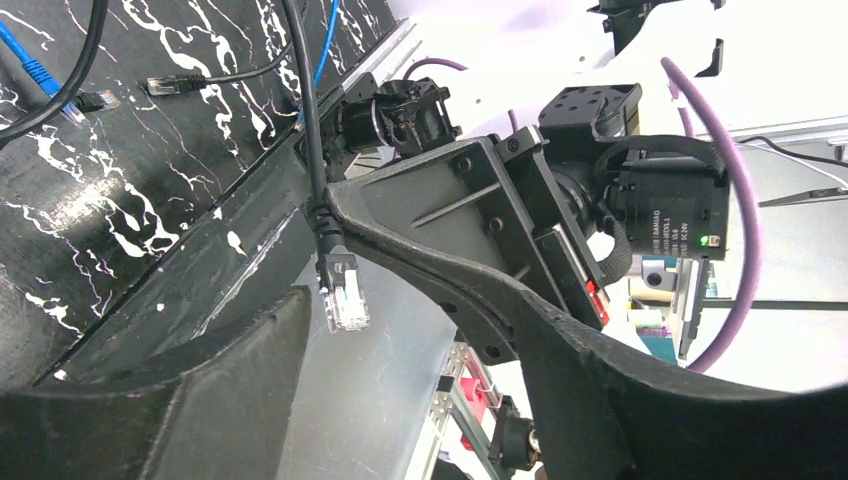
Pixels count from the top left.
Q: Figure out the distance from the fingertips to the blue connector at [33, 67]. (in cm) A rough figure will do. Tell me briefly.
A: Straight-line range from the fingertips to the blue connector at [33, 67]: 31 cm.
